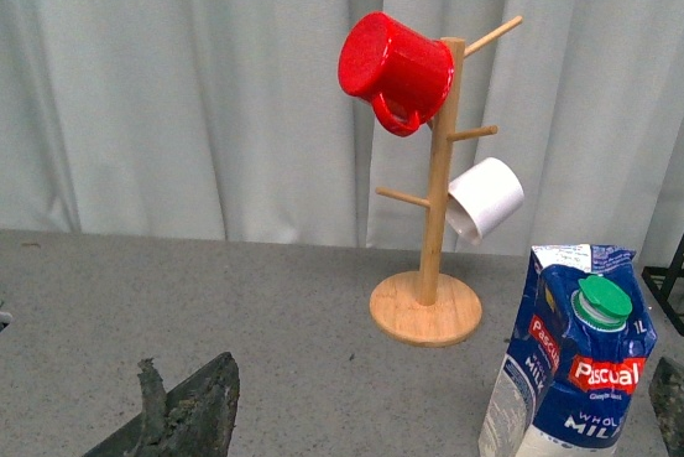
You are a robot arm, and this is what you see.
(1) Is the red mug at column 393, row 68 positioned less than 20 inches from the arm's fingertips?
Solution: Yes.
